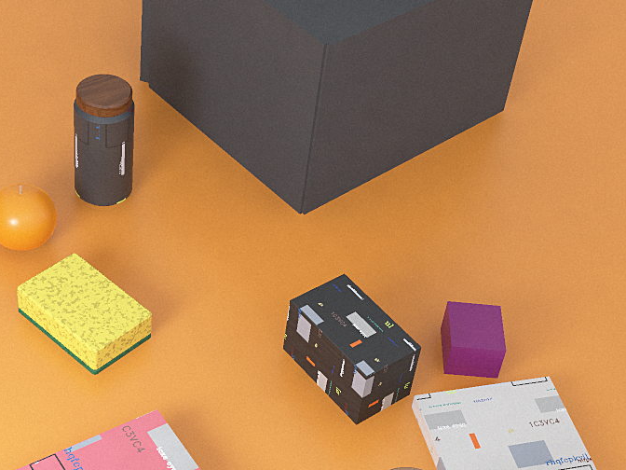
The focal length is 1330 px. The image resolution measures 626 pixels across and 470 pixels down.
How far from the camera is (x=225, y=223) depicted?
1.436 metres

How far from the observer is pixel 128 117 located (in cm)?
136.2

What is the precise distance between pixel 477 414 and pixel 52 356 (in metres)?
0.409

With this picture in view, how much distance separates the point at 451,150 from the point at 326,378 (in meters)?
0.417

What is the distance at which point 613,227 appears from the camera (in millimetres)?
1505

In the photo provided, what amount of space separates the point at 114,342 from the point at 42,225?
163 mm

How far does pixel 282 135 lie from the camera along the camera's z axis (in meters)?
1.424

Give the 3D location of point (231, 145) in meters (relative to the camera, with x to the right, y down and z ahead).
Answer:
(-0.093, -0.102, 1.508)

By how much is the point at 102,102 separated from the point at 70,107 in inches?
8.63

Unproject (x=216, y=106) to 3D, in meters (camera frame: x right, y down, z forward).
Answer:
(-0.109, -0.145, 1.500)

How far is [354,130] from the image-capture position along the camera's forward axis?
1.430 metres

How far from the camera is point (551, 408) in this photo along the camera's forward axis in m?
1.272

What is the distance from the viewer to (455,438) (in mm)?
1233

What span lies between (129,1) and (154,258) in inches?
18.76

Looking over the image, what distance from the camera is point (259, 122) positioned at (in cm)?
144.8

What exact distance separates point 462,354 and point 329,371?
0.136m

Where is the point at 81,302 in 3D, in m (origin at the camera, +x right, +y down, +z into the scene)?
(-0.223, 0.065, 1.280)

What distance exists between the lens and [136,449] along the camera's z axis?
116.5cm
